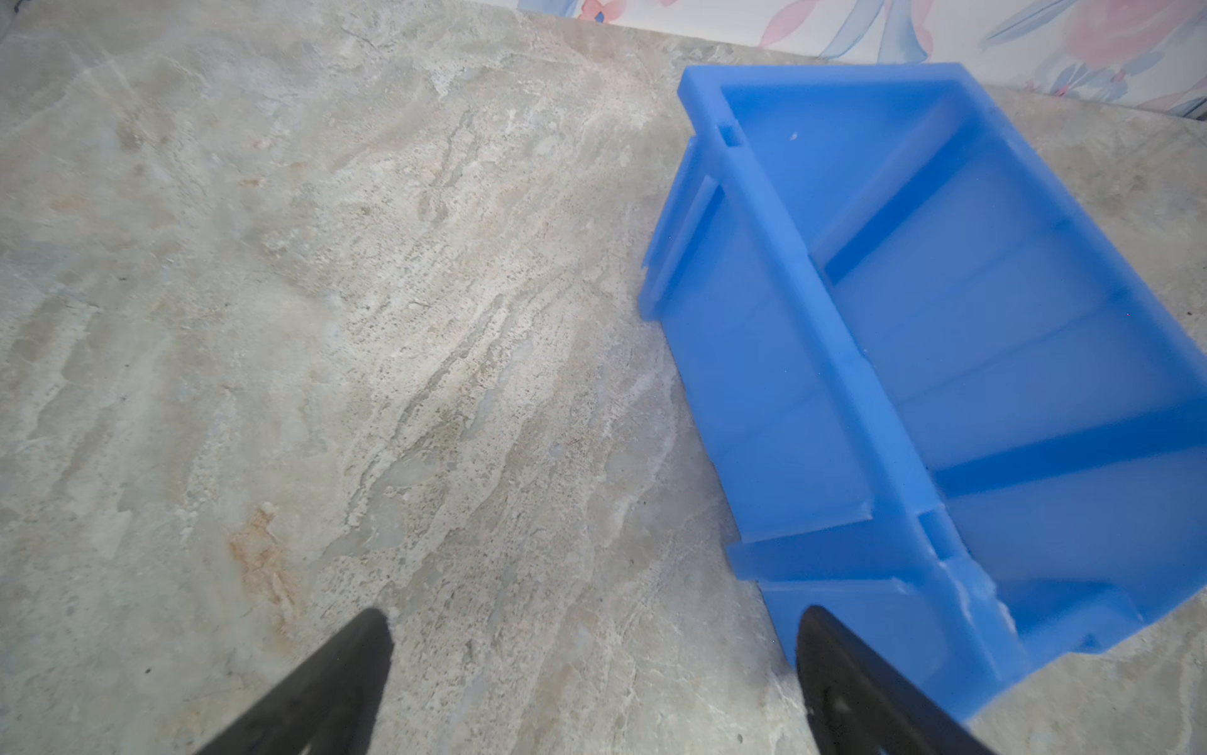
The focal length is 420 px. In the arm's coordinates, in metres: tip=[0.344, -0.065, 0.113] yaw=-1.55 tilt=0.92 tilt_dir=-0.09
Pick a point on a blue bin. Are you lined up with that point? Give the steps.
Blue bin: at (945, 381)
Going straight down, the gripper lands at: (555, 617)
Gap right in the picture ≈ 0.203 m
Gap up in the picture ≈ 0.105 m
Picture right, in the arm's axes = (cos(yaw), sin(yaw)) = (cos(-1.55), sin(-1.55)) = (0.021, -1.000)
Picture up, in the arm's axes = (-sin(yaw), cos(yaw)) = (1.000, 0.021)
Move = gap right × picture right + gap up × picture up = 0.203 × (0.021, -1.000) + 0.105 × (1.000, 0.021) = (0.109, -0.201) m
New position = tip + move = (0.344, -0.065) + (0.109, -0.201) = (0.453, -0.266) m
Length of the move = √(0.109² + (-0.201)²) = 0.229 m
Lined up (within 0.02 m)? 0.229 ≥ 0.02, so no
